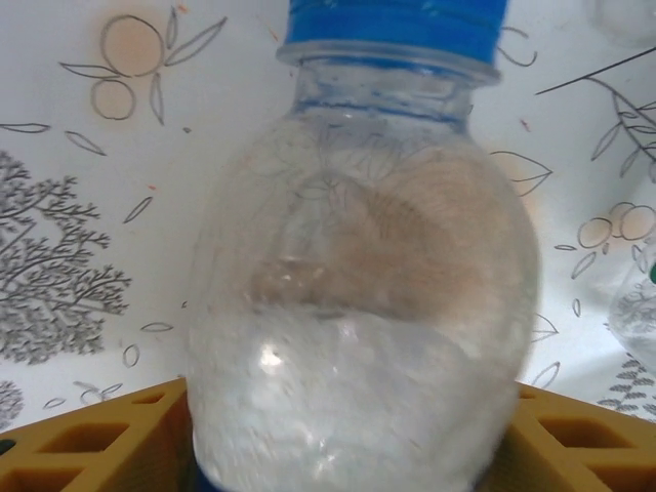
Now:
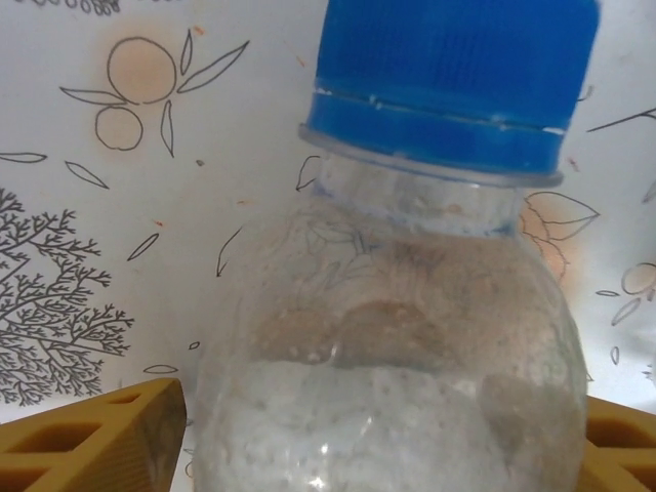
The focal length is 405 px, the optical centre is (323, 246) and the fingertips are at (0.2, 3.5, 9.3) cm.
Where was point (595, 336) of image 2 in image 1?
[556, 289]
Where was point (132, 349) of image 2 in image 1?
[131, 307]
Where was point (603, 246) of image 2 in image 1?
[558, 202]
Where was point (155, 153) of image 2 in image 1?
[146, 121]
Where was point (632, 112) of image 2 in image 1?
[574, 76]
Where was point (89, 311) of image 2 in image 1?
[90, 271]
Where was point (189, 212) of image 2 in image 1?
[178, 176]
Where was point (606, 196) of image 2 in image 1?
[557, 154]
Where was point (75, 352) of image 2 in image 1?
[78, 311]
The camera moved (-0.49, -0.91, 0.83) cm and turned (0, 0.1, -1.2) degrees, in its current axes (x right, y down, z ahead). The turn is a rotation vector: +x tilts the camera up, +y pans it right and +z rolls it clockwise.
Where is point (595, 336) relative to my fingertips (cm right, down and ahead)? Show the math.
Same point in image 1: (556, 289)
Lens distortion: small
Corrected for the turn = (556, 289) rotated by (0, -0.1, 1.2) degrees = (554, 294)
Shift in y = 294 - 336 = -42 px
Pixels from centre = 294 - 246 = 48 px
Depth = (focal length * move down - pixels from centre * move ahead) / shift = (405 * (-0.91) - 48 * 0.83) / (-42) = (-368.55 - 39.84) / (-42) = -408.39 / (-42) = 9.7 cm
Right of the camera = (x - centre x) * depth / focal length = (595 - 323) * 9.7 / 405 = 6.5 cm
Down from the camera = (y - centre y) * depth / focal length = (336 - 246) * 9.7 / 405 = 2.2 cm
Offset = (right, down, depth) - fingertips = (6.5, 2.2, 9.7) - (0.2, 3.5, 9.3) = (6.3, -1.3, 0.4) cm
Between the fingers? no
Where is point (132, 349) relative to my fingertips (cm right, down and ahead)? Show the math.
Same point in image 1: (131, 307)
Lens distortion: small
Corrected for the turn = (131, 307) rotated by (0, -0.1, 1.2) degrees = (129, 303)
Shift in y = 303 - 349 = -46 px
Pixels from centre = 303 - 246 = 57 px
Depth = (focal length * move down - pixels from centre * move ahead) / shift = (405 * (-0.91) - 57 * 0.83) / (-46) = (-368.55 - 47.31) / (-46) = -415.86 / (-46) = 9.0 cm
Right of the camera = (x - centre x) * depth / focal length = (132 - 323) * 9.0 / 405 = -4.2 cm
Down from the camera = (y - centre y) * depth / focal length = (349 - 246) * 9.0 / 405 = 2.3 cm
Offset = (right, down, depth) - fingertips = (-4.2, 2.3, 9.0) - (0.2, 3.5, 9.3) = (-4.4, -1.2, -0.3) cm
Between the fingers? maybe
